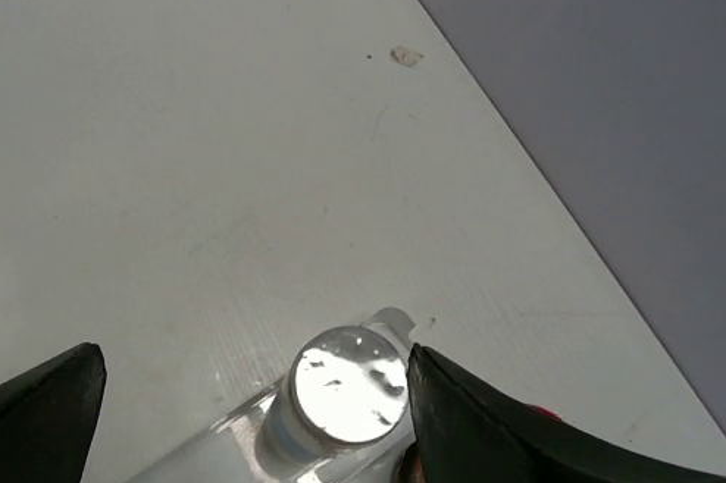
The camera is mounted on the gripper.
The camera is 41.9 centimeters above the table.
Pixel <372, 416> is 15.1 centimeters above the table.
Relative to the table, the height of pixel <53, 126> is 0.0 centimeters.
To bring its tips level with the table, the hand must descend 27.3 centimeters.
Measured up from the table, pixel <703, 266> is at 7.4 centimeters.
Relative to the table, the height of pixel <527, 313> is 0.0 centimeters.
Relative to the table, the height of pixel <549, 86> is 6.0 centimeters.
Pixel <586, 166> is 4.2 centimeters above the table.
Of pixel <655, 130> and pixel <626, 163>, pixel <655, 130> is higher.
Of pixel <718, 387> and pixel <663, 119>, pixel <663, 119> is higher.
